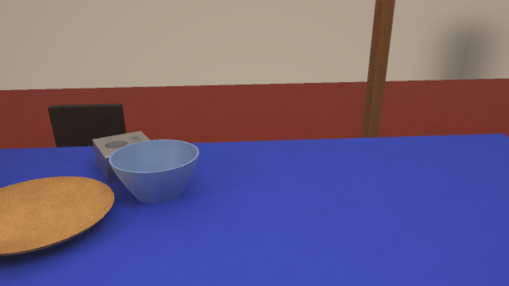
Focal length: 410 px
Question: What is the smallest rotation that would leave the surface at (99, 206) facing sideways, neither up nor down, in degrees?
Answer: 67

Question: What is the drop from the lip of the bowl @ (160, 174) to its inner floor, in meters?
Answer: 0.068

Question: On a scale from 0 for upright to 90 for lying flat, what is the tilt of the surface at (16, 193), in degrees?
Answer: 61

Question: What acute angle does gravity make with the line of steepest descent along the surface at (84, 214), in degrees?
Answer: 90

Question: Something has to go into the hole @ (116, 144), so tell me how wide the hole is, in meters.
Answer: 0.043

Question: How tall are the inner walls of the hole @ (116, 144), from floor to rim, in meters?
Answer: 0.009

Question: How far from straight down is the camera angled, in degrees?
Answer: 69

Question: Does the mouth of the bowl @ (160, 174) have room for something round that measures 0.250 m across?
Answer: no

